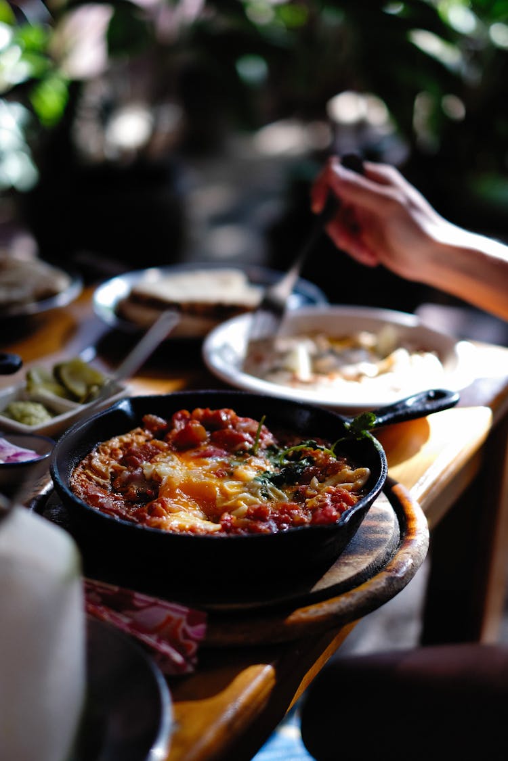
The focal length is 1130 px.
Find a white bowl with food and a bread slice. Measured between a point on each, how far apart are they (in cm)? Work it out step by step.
White bowl with food: at (340, 357), depth ≈ 95.8 cm
Bread slice: at (191, 299), depth ≈ 103.1 cm
Offset in the image plane ≈ 14.1 cm
Depth offset = 103.1 - 95.8 = 7.3 cm
Total distance = sqrt(offset in the image plane^2 + depth offset^2) = sqrt(14.1^2 + 7.3^2) = 15.9 cm
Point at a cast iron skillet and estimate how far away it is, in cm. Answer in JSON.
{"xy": [215, 551], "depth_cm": 63.5}
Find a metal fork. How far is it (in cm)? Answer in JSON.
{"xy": [286, 283], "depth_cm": 100.6}
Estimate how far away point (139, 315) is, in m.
1.031
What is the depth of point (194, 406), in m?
0.791
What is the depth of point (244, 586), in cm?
65.6
